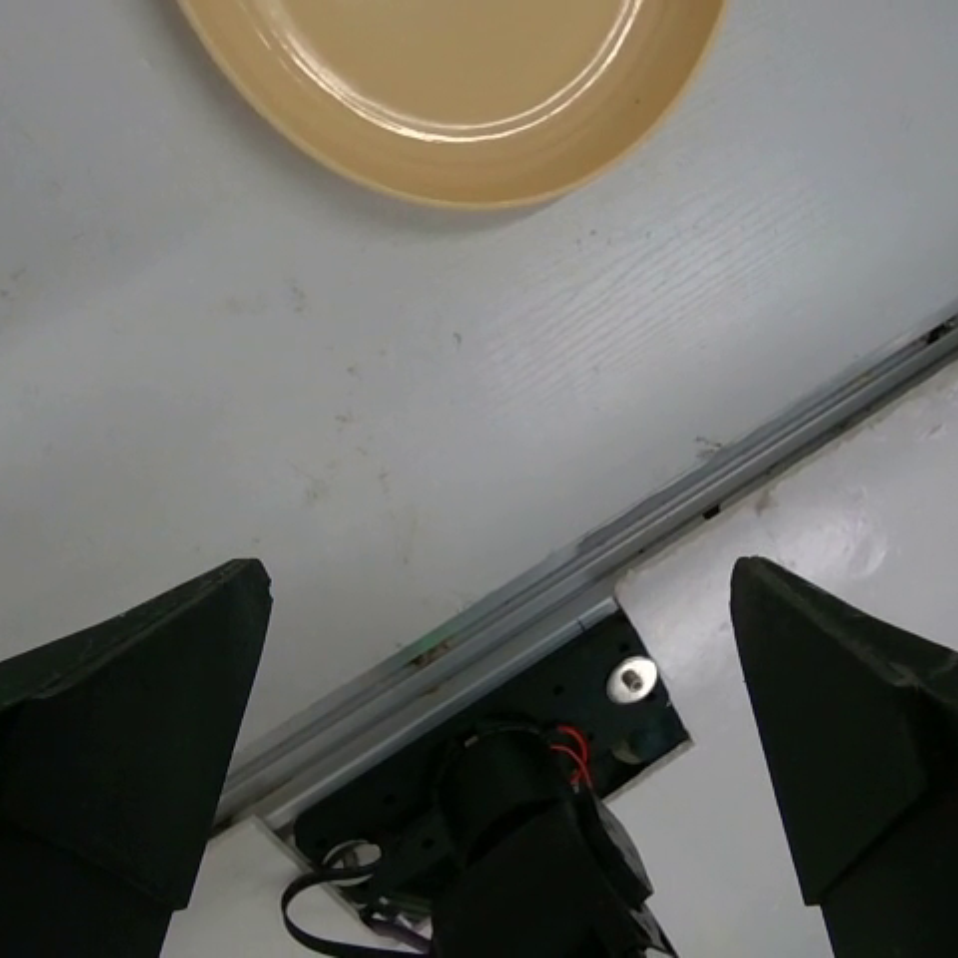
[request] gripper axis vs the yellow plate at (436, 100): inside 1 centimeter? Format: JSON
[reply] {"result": false}
